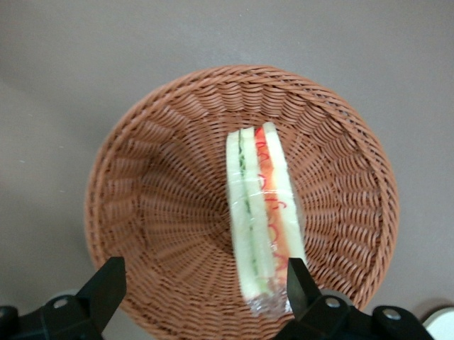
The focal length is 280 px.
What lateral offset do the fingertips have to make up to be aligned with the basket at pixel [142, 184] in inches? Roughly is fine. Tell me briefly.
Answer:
Around 3 in to the left.
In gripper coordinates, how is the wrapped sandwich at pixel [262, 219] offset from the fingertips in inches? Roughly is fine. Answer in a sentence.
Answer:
I'd say 1 in to the right, 0 in up and 2 in forward.
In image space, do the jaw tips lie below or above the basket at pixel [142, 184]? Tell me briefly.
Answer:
The jaw tips appear below the basket at pixel [142, 184] in the photo.
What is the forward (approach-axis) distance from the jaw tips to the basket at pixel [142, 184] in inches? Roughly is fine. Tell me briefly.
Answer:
5 in forward.
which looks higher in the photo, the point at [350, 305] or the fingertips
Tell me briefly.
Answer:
In the photo, the fingertips appear higher than the point at [350, 305].
